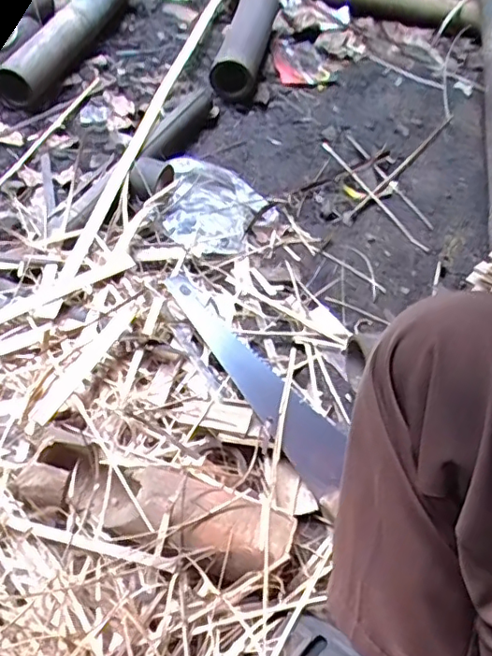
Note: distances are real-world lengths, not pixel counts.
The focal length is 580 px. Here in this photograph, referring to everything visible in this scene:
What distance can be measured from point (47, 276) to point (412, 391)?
1.916 feet

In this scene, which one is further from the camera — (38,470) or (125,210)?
(125,210)

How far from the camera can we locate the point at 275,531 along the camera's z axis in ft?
1.939

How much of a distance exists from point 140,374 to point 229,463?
155 mm

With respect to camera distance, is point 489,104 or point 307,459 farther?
point 489,104

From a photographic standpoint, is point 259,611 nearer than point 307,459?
Yes

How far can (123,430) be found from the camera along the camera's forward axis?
0.673m

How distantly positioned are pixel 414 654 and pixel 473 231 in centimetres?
73.6

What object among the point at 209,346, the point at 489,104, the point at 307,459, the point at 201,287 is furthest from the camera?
the point at 489,104

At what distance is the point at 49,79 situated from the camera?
1.060 metres

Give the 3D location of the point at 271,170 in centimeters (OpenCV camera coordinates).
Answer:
(4.5, -27.7, 102.0)

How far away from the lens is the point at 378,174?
3.448 ft

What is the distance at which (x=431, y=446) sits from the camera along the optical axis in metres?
0.342

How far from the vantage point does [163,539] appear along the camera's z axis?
1.866 ft

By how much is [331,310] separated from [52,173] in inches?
20.87

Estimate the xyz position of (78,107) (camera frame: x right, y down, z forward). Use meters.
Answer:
(-0.311, -0.408, 1.076)

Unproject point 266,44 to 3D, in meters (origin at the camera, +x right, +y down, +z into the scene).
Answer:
(0.041, -0.573, 1.178)

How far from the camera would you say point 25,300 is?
77.9 centimetres

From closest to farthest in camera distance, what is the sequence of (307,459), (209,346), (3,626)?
(3,626)
(307,459)
(209,346)

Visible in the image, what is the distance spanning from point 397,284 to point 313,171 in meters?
0.270

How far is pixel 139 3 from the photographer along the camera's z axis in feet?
4.275

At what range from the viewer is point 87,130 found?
3.450 feet

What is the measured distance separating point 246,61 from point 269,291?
493mm
